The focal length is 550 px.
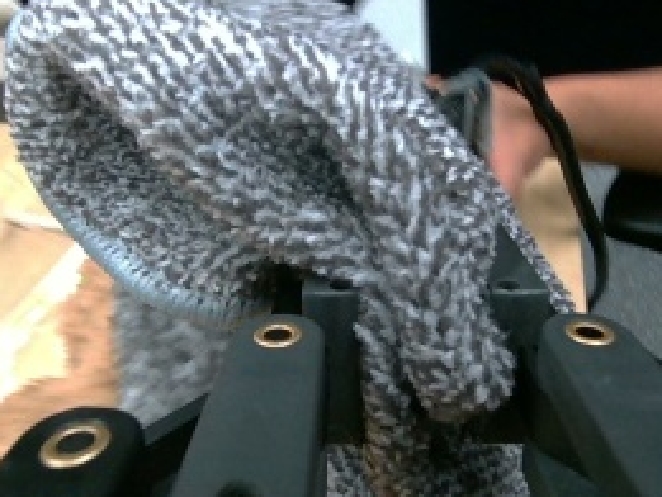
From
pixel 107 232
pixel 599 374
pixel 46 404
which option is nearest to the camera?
pixel 599 374

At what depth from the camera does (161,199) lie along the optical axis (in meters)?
0.11

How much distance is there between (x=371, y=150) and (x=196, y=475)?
0.05 meters

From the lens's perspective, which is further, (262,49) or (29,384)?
(29,384)

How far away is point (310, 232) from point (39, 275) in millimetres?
424

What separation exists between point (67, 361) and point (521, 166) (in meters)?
0.33

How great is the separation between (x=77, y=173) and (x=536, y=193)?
37.6cm

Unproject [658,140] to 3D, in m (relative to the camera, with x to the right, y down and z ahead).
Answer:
(0.209, -0.069, 0.339)

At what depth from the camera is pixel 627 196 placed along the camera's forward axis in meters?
0.40

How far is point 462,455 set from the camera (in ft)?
0.31

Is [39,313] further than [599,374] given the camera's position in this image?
Yes

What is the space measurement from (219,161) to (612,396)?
0.07 meters

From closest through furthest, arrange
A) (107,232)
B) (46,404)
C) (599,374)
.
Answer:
(599,374), (107,232), (46,404)

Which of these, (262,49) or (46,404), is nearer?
(262,49)

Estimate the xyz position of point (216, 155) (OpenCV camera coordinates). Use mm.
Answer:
(-18, -15, 89)

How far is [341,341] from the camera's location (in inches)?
3.47

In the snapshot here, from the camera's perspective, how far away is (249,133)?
9.0 cm

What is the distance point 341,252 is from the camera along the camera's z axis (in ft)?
0.30

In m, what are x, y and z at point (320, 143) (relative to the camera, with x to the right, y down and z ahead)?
(-0.001, -0.017, 0.089)

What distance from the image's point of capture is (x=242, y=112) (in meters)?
0.09

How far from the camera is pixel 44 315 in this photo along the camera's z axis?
417 mm

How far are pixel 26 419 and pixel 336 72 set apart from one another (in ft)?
1.17

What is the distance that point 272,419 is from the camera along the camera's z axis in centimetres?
6.2
